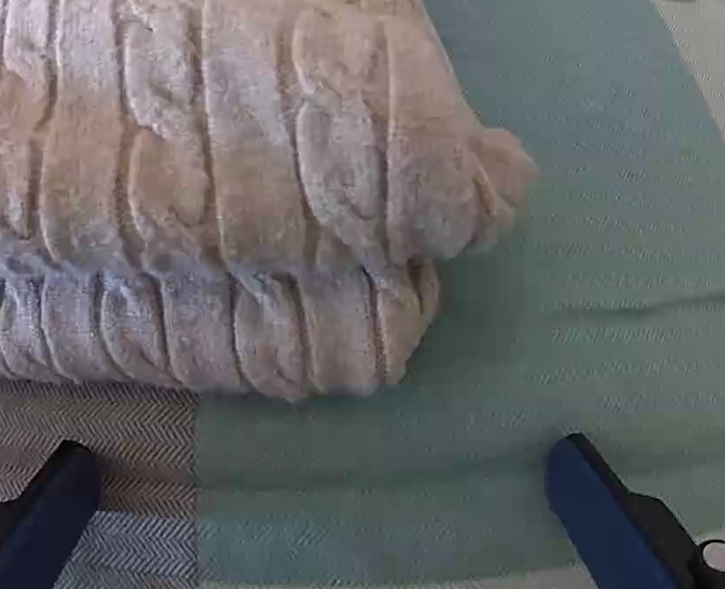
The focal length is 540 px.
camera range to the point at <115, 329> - 0.093 m
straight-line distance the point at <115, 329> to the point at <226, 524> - 0.045 m
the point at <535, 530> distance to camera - 0.106 m
